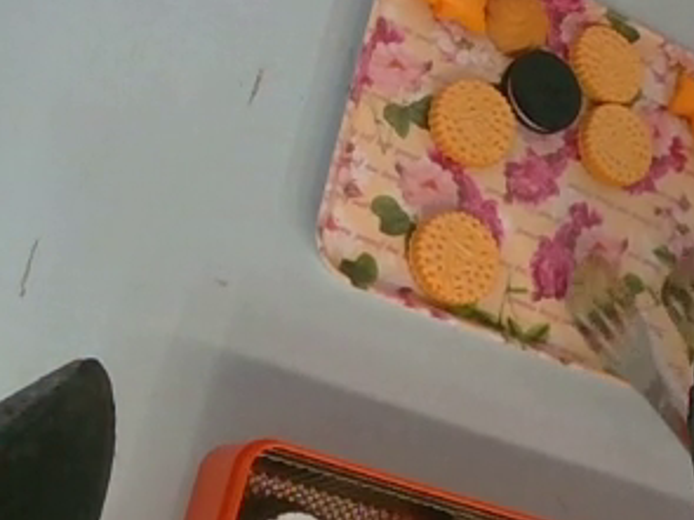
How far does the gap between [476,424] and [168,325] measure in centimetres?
16.1

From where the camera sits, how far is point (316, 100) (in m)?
0.506

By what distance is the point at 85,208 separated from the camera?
44.9 centimetres

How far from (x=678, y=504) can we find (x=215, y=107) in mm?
325

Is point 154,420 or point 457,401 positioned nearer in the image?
point 154,420

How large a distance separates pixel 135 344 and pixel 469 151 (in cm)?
19.8

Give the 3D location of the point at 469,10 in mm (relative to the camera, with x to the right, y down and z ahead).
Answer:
(67, -134, 542)

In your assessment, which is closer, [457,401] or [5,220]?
[5,220]

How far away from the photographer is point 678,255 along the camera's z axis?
575 mm

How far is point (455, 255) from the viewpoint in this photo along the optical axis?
1.659ft

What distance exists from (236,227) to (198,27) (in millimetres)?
99

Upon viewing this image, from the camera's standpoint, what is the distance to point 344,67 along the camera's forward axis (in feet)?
1.693

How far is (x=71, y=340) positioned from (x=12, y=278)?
0.035 metres

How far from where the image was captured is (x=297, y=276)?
1.580 ft

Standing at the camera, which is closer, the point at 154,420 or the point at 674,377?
the point at 154,420

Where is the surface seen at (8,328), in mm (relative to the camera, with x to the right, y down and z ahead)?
(-139, 28, 426)

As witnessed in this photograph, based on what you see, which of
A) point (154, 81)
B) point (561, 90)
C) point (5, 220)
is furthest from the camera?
point (561, 90)

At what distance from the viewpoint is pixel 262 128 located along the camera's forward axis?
0.490m

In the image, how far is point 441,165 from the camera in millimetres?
523

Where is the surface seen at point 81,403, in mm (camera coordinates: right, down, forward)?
(-35, 19, 136)

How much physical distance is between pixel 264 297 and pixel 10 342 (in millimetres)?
112

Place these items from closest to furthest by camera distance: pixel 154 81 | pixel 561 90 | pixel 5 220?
pixel 5 220
pixel 154 81
pixel 561 90

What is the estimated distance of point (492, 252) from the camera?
51.3 centimetres
